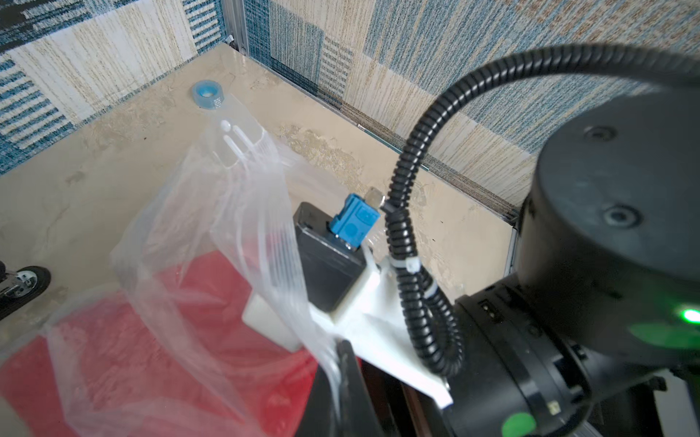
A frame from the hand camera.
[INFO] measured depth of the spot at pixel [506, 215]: 52.1 cm.
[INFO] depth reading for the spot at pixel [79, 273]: 30.5 cm.
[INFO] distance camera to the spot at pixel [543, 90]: 34.4 cm.
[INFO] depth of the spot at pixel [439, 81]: 41.5 cm.
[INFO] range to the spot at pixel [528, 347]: 10.7 cm.
